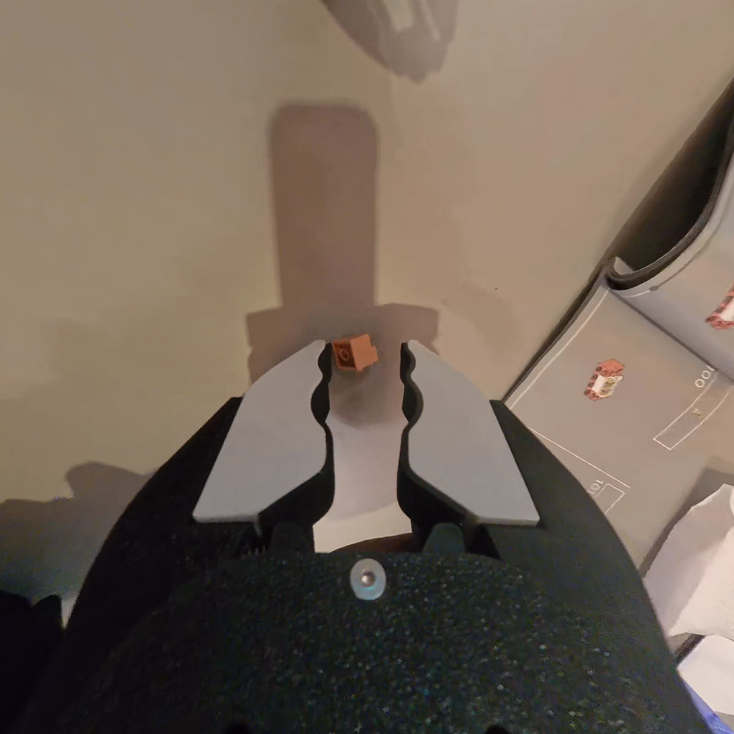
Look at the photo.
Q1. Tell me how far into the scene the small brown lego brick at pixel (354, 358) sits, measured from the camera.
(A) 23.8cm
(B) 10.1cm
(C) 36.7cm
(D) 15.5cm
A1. D

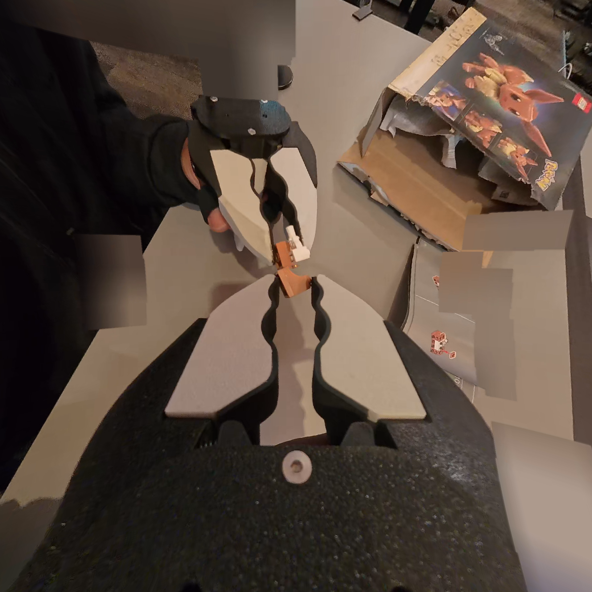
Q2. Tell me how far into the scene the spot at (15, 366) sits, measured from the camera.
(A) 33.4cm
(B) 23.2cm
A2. B

